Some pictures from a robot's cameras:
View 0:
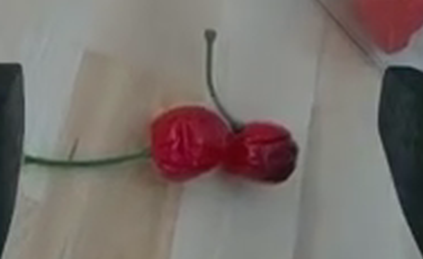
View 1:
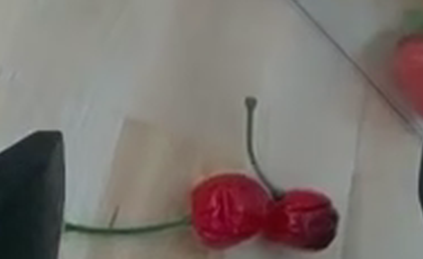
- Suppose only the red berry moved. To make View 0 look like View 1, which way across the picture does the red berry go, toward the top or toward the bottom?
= toward the bottom
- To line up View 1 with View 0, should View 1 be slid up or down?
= up
